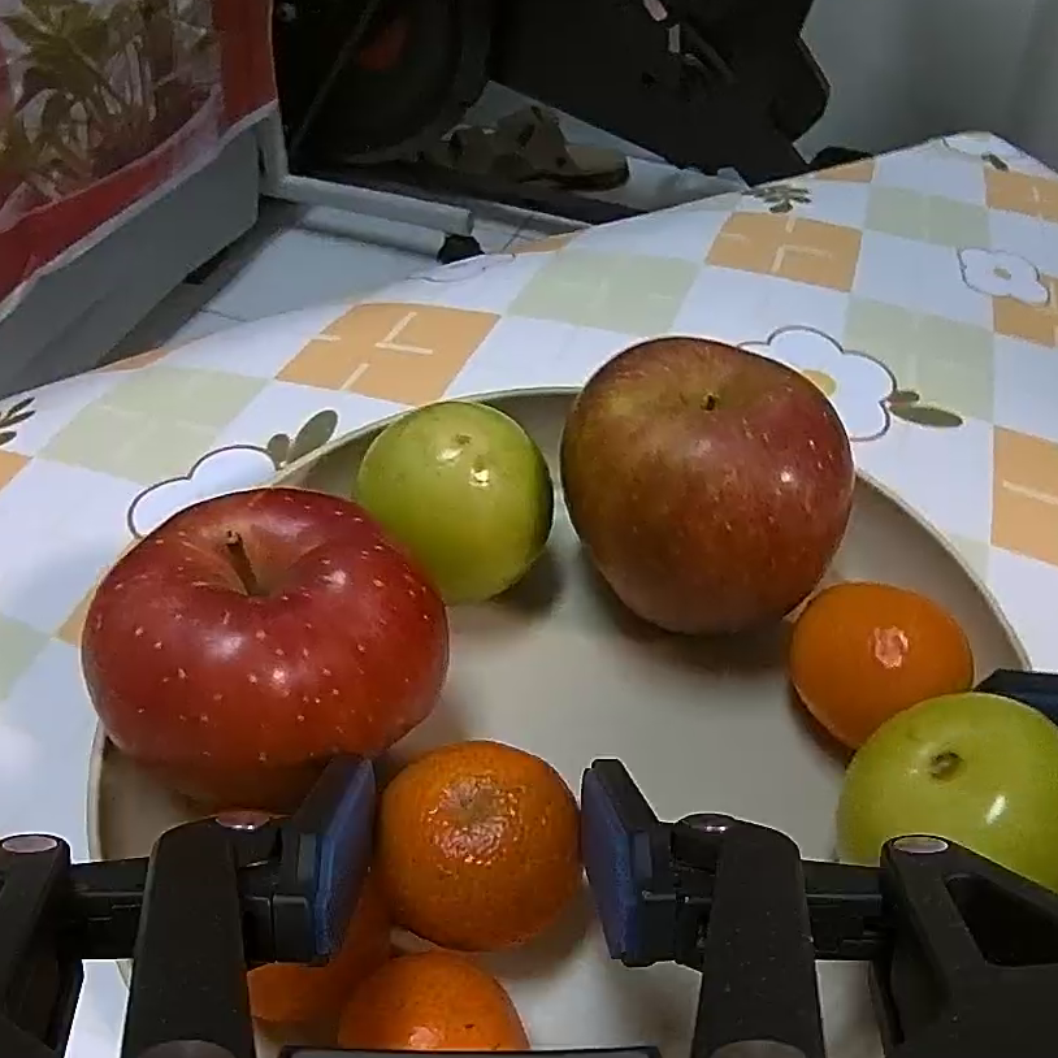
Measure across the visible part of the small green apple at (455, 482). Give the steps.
Real span ≈ 4.3 cm
Opposite edges: (399, 418), (530, 566)
Apparent span = √((530 − 399)² + (566 − 418)²) = 198 px
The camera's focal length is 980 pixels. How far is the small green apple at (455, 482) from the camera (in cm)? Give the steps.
Depth = focal length × real span ÷ apparent span = 980 × 4.3 ÷ 198 = 21.3 cm
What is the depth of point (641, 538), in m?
0.192
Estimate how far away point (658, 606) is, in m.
0.202
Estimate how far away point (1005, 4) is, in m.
0.958
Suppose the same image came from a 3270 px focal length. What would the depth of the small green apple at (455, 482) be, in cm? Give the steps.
Depth = focal length × real span ÷ apparent span = 3270 × 4.3 ÷ 198 = 71.0 cm
